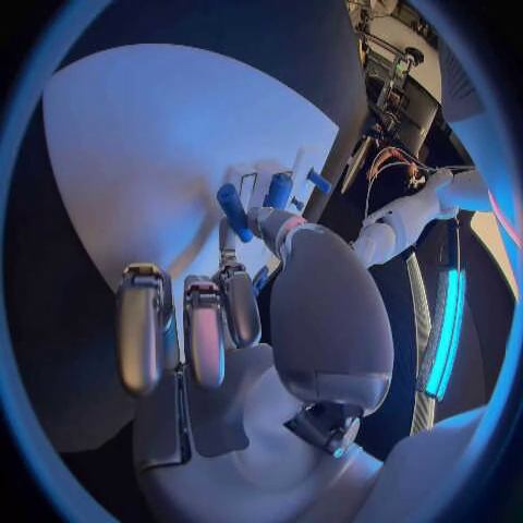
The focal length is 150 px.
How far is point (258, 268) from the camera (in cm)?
32.6
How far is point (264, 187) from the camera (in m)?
0.135
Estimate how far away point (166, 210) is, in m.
0.087
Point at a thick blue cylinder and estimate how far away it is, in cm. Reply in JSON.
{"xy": [280, 187], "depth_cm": 13.2}
